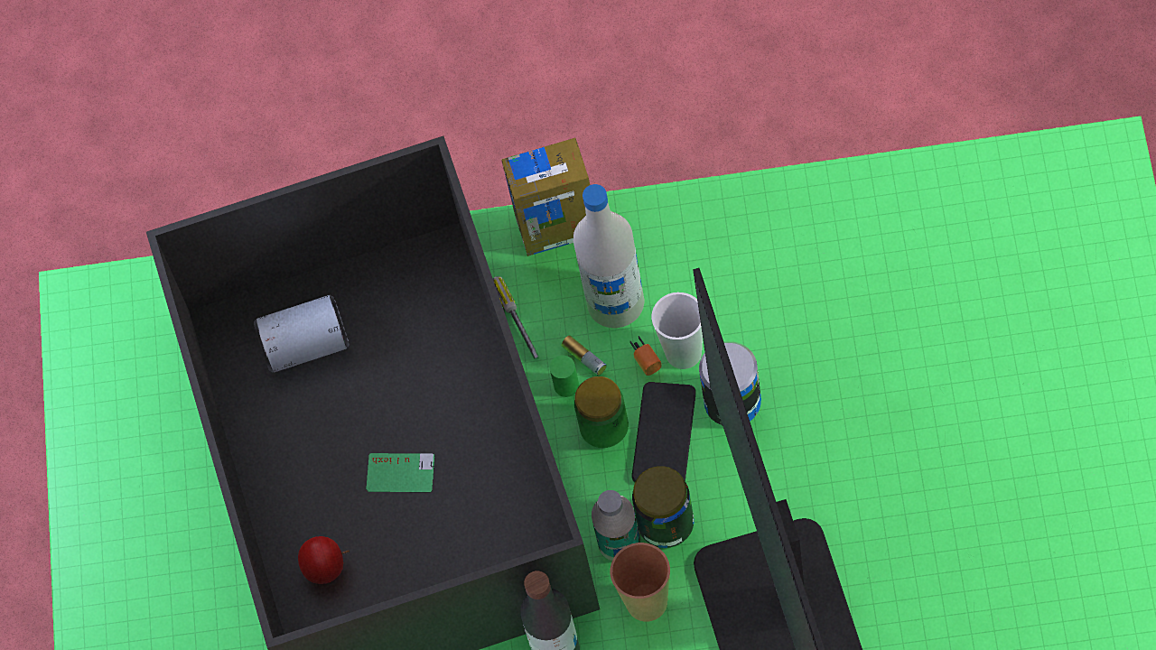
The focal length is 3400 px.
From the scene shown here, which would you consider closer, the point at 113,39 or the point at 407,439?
the point at 407,439

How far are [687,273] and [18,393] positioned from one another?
1.28 metres

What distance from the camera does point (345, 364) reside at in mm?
4472

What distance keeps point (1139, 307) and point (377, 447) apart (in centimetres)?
100.5

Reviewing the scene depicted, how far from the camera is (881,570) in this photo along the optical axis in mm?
4277

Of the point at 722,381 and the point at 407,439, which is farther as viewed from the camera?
the point at 407,439

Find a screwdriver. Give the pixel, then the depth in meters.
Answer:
(511, 310), 4.473 meters

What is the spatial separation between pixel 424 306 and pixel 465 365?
0.10 metres

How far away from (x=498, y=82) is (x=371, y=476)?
46.35 inches

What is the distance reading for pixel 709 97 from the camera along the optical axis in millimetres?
5361

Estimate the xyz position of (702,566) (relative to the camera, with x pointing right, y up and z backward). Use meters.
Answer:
(0.157, -0.305, -4.291)

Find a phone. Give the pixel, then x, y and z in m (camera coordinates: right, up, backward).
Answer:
(664, 427), at (0.111, -0.132, -4.383)

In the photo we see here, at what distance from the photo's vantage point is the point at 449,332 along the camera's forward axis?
447.8 centimetres

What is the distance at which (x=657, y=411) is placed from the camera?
439.3cm

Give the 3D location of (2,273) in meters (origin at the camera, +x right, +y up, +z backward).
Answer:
(-0.906, 0.080, -5.345)

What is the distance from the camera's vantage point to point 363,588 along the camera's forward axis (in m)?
4.33

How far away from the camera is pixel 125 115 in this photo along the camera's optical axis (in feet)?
17.88

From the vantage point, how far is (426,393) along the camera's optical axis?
14.575 ft

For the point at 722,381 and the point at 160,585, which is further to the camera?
the point at 160,585
